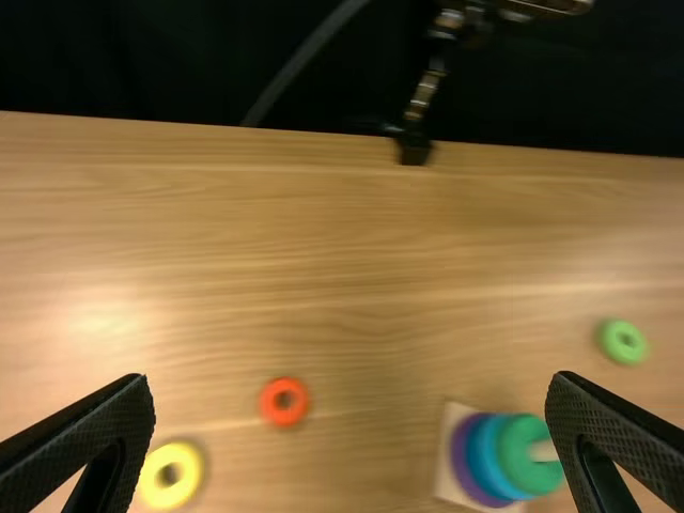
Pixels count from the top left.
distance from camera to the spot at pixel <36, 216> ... 41 cm
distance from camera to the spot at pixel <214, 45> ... 59 cm
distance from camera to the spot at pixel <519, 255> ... 54 cm
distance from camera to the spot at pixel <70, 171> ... 44 cm
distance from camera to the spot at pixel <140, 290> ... 40 cm
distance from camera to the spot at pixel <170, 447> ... 33 cm
